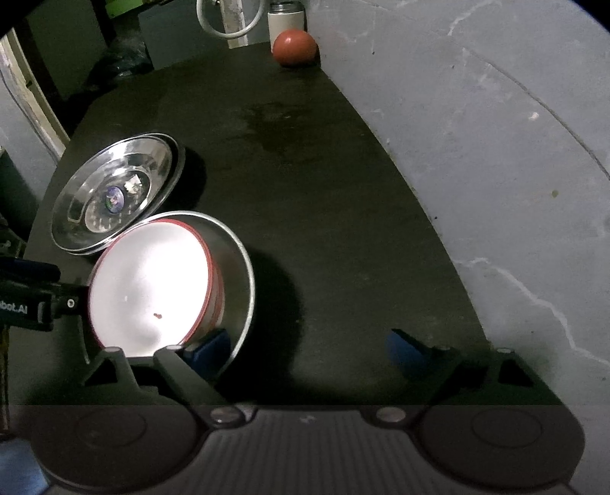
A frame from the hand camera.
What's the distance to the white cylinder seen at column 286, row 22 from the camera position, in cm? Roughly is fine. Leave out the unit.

36

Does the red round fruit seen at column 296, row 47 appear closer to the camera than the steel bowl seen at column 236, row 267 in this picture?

no

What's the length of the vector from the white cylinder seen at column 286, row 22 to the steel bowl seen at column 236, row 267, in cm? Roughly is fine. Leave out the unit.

47

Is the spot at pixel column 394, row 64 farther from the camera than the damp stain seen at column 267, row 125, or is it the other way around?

damp stain seen at column 267, row 125

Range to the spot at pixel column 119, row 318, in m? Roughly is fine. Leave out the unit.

0.13

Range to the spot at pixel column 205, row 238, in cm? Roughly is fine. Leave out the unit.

17

